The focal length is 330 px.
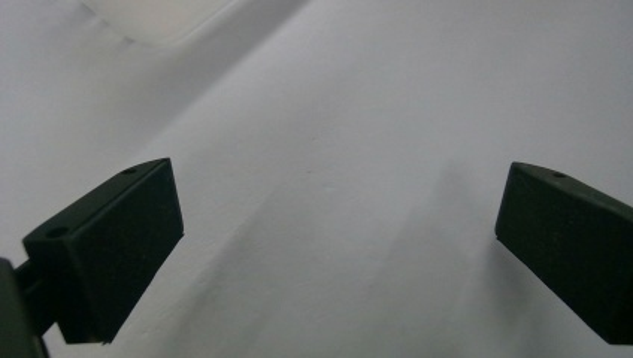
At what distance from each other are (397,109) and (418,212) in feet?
0.15

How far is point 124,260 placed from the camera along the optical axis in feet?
0.22

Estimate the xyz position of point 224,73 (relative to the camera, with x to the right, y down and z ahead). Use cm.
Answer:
(-4.4, -5.1, 15.6)

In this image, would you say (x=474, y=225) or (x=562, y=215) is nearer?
(x=562, y=215)

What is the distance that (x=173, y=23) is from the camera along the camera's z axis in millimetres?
175

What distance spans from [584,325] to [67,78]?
0.24 m

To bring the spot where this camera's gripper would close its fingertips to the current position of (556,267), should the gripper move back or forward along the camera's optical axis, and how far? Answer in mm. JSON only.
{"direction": "back", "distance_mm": 40}

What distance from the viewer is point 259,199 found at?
0.412 feet

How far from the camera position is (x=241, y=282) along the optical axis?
0.11m

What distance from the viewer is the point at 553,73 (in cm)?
13.5

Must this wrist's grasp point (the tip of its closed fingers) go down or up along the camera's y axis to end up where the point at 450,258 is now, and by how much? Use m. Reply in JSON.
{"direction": "down", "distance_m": 0.025}

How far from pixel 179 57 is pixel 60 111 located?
63 millimetres

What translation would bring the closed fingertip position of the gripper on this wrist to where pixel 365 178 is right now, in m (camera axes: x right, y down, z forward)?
(0.009, -0.002, 0.013)

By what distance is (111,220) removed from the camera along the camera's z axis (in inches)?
2.53

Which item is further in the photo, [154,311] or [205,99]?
[205,99]

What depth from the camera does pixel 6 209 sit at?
5.42 inches

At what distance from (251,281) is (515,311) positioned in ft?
0.28

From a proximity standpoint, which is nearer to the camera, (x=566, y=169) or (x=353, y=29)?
(x=566, y=169)

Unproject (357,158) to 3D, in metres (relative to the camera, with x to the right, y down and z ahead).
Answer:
(0.016, -0.008, 0.128)

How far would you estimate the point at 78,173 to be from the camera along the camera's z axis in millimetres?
141

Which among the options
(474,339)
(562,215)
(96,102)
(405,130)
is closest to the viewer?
(562,215)

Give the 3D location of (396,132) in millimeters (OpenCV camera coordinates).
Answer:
(32, -19, 131)

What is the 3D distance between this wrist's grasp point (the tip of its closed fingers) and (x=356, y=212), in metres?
0.01

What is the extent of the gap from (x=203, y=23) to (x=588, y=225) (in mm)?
184

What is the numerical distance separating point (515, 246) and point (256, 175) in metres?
0.09

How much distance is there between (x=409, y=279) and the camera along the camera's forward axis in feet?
0.35

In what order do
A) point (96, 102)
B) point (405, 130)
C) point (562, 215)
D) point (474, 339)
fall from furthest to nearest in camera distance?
1. point (96, 102)
2. point (405, 130)
3. point (474, 339)
4. point (562, 215)
